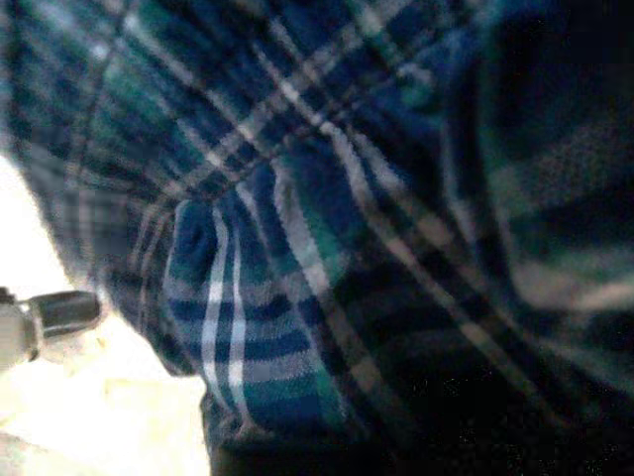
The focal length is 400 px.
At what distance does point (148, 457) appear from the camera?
0.692m

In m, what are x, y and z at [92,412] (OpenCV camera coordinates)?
(-0.382, 0.301, 0.672)

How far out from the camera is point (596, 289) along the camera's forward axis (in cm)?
8.5

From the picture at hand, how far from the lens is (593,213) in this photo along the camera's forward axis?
88mm

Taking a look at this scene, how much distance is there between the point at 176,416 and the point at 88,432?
140mm

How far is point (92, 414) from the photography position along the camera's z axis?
672mm

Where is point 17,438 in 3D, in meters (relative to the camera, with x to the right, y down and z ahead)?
(-0.483, 0.329, 0.643)

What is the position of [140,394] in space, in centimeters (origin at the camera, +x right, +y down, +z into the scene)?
(-31.1, 27.9, 69.3)

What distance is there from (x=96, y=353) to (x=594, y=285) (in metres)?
0.758

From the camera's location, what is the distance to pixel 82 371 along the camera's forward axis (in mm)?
668

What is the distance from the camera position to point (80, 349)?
0.665 meters

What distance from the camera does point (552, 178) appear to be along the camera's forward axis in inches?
3.57

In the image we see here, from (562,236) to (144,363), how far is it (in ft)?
2.428

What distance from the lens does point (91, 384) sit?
67.2 cm

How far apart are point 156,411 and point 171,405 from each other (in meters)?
0.027

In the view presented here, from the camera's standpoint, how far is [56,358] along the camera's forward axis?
0.653m
